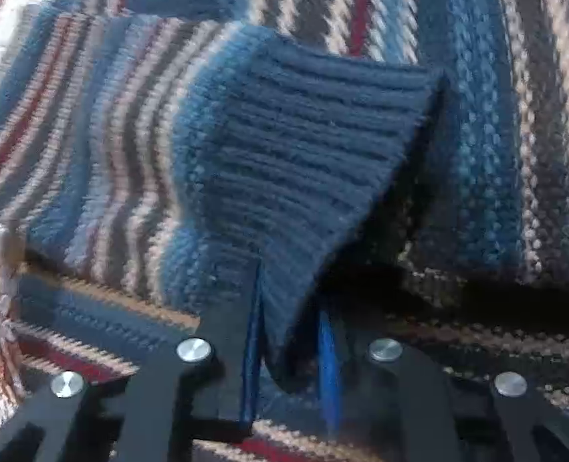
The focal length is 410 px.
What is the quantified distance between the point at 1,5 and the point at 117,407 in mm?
498

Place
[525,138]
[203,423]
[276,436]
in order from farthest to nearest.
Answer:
1. [276,436]
2. [525,138]
3. [203,423]

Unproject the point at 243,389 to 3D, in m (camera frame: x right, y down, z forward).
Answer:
(-0.008, 0.031, 0.074)

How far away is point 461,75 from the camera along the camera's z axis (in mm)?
107

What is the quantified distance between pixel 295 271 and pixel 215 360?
0.115ft

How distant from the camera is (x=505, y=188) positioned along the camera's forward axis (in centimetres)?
10.1

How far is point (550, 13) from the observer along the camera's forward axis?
92 millimetres

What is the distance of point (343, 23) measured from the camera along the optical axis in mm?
127

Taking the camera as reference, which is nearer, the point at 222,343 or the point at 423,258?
the point at 222,343

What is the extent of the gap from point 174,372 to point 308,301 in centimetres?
4.0

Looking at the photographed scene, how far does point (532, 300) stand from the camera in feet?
0.339

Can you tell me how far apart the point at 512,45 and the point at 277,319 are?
10.3cm

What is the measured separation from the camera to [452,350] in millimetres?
115

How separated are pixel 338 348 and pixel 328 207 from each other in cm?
4.0

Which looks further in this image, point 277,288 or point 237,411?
point 277,288

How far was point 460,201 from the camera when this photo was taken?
0.107 meters

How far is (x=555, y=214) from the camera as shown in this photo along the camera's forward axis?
0.094 meters

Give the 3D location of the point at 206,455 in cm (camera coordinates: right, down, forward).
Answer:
(-3.3, 9.8, 15.5)

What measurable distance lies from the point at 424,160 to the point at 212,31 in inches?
3.60

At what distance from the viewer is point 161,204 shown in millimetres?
150

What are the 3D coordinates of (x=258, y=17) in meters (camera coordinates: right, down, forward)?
(-0.011, -0.084, 0.145)

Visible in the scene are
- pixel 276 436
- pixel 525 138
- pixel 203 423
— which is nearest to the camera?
pixel 203 423
